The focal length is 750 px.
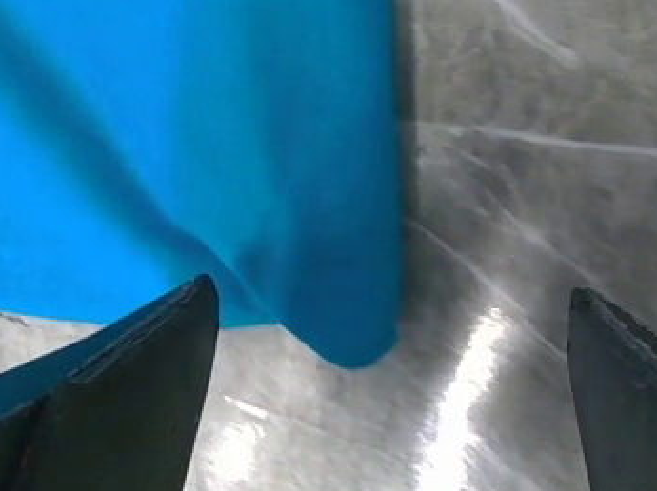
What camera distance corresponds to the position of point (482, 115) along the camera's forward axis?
0.521 feet

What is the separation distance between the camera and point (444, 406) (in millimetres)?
169

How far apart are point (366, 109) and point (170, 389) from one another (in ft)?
0.235

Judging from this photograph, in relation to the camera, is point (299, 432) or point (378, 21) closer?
point (378, 21)

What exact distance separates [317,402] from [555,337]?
6.0 cm

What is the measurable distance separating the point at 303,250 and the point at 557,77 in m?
0.066

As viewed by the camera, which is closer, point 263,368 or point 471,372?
point 471,372

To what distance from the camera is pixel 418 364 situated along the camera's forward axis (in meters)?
0.171

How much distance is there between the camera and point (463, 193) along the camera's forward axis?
162 mm

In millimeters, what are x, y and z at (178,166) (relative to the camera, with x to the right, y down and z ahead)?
(-34, -18, 178)

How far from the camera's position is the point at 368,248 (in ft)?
0.543

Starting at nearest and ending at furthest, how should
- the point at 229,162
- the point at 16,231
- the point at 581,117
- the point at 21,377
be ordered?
the point at 21,377 < the point at 581,117 < the point at 229,162 < the point at 16,231

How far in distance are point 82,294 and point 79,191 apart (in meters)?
0.026

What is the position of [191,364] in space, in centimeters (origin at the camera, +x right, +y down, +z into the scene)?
(-2.4, 2.1, 13.9)

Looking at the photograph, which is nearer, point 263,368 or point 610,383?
point 610,383

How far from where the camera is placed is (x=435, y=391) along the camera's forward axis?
0.170 meters

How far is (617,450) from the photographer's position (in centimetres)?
11.0

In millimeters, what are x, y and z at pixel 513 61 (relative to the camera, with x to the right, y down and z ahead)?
(40, -39, 155)

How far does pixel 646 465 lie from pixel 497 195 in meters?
0.075

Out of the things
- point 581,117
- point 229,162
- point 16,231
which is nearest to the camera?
point 581,117

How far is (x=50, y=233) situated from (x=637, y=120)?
5.55 inches

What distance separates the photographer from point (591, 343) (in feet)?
0.417

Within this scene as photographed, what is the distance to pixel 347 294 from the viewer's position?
16.7 centimetres
